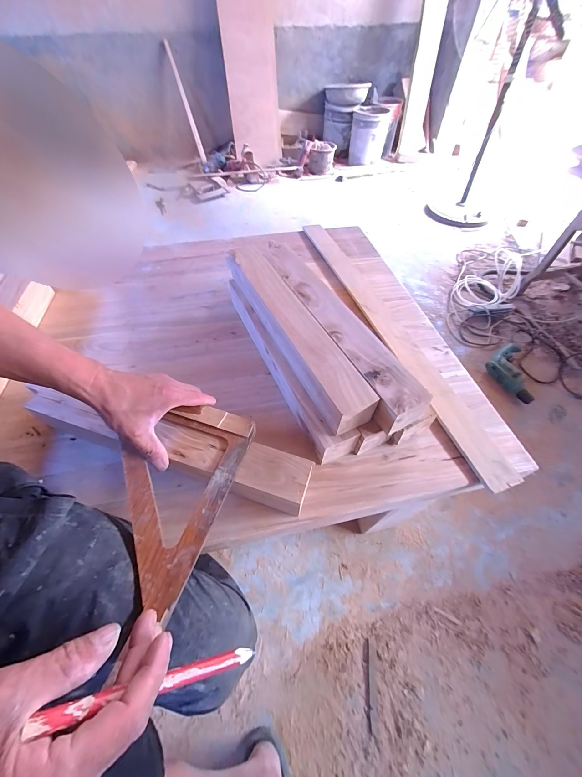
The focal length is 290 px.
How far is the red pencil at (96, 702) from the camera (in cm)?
20.6
